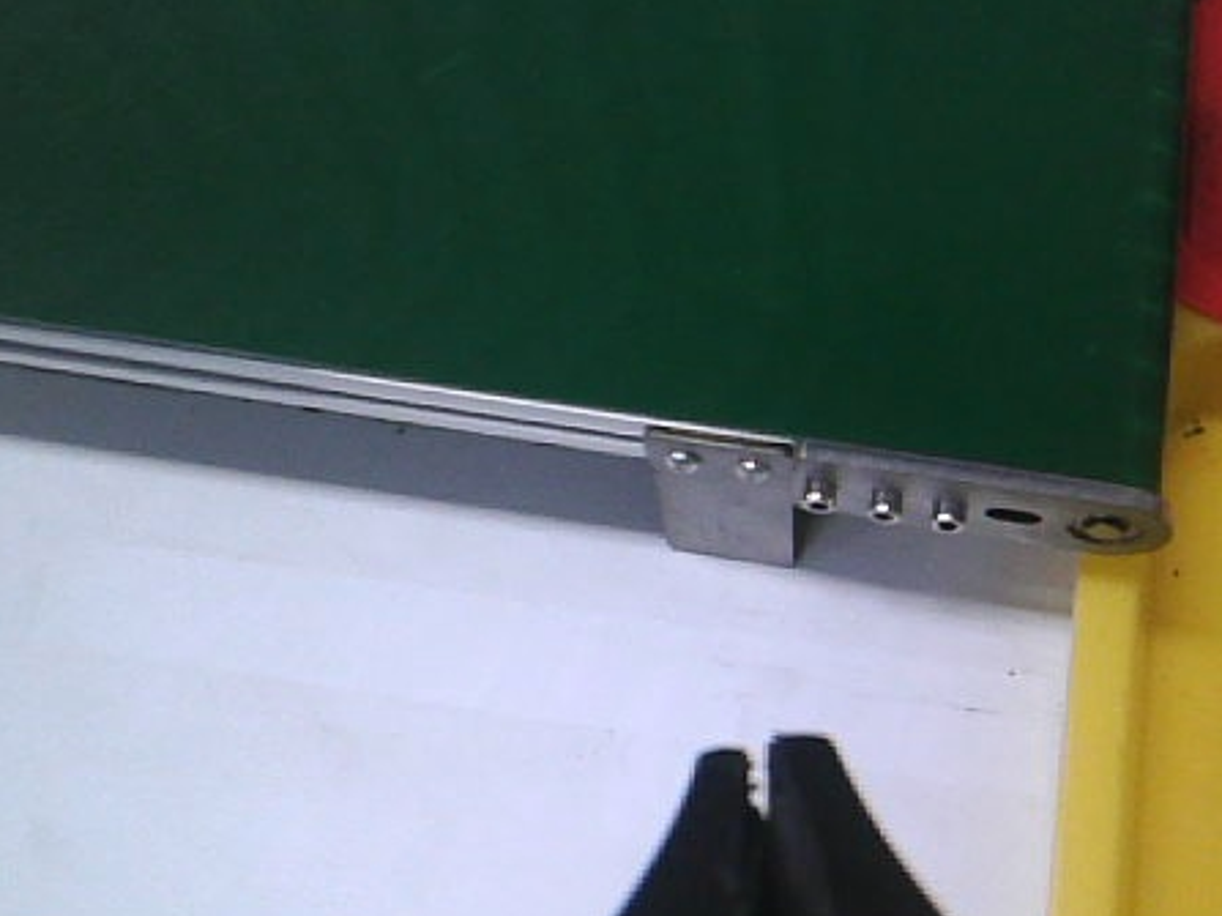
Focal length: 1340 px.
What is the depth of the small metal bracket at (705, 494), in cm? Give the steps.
Physical span ~ 3.2 cm
Edges: (659, 489), (792, 504)
Span in the image = sqrt((792 - 659)**2 + (504 - 489)**2) = 134 px
Depth = focal length * physical span / span in the image = 1340 * 3.2 / 134 = 32.0 cm
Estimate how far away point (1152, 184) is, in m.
0.308
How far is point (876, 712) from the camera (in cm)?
33.2
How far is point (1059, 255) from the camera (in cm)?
30.1
